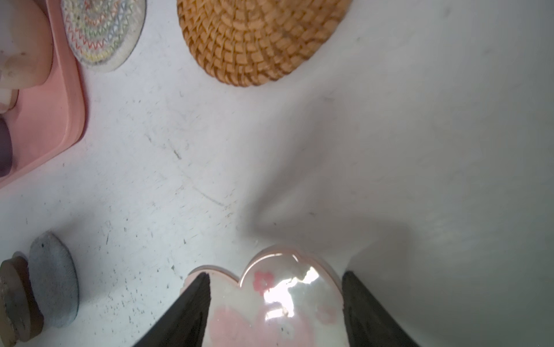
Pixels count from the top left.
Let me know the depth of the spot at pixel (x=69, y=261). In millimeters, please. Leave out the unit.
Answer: 210
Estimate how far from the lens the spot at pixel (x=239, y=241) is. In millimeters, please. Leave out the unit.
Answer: 119
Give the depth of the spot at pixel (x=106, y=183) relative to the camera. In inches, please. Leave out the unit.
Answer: 6.8
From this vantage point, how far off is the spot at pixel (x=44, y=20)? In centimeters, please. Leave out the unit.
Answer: 18.0
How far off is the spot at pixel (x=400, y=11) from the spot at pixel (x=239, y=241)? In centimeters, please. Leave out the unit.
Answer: 13.0
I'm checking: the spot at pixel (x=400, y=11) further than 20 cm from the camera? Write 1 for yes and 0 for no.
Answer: 0
